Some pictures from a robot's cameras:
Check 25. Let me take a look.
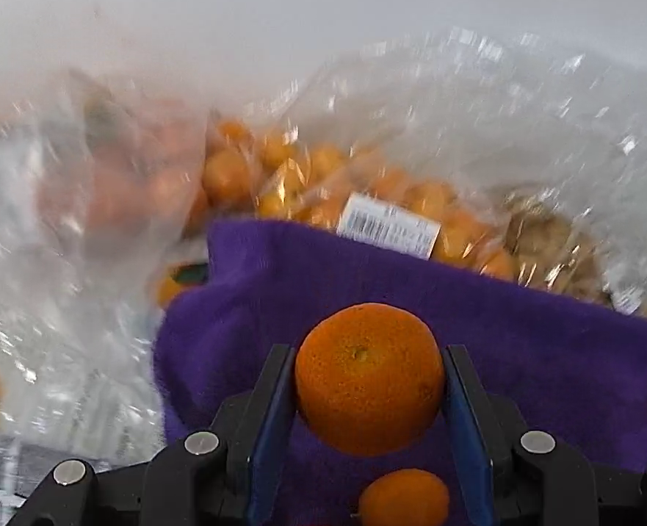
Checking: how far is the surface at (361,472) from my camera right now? About 18.2 cm.
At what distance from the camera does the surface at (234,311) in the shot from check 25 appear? About 19.2 cm.
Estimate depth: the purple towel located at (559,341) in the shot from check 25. About 23.9 cm.
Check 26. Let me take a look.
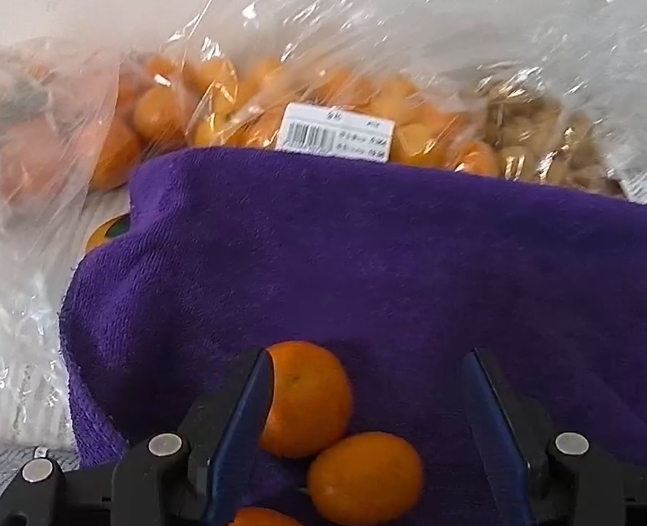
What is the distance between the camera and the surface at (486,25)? About 22.5 cm.
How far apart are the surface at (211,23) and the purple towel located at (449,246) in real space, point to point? About 16.7 cm.
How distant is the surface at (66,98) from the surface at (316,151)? About 13.7 cm.
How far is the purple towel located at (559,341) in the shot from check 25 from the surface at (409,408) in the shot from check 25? About 18.4 cm.
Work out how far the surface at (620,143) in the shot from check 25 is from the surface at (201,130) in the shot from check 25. About 23.3 cm.
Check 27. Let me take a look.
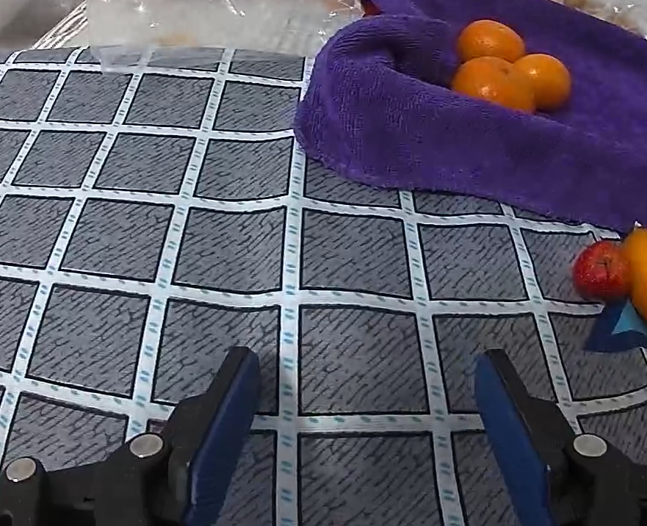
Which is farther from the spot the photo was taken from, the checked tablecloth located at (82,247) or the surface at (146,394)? The checked tablecloth located at (82,247).
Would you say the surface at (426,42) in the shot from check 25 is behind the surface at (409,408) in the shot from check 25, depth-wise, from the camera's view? Yep.
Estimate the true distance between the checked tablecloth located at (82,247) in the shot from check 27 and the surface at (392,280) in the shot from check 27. About 10.7 cm.
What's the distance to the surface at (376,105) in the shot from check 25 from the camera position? About 26.1 cm.
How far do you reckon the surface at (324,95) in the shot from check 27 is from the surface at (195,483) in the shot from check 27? About 13.8 cm.
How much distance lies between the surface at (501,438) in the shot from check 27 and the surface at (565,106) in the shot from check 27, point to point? About 21.3 cm.
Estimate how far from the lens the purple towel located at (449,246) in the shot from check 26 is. About 20.0 cm.
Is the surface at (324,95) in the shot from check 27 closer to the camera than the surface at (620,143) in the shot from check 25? Yep.
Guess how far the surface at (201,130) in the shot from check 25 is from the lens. About 24.8 cm.
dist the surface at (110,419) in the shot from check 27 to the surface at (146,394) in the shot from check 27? About 1.3 cm.
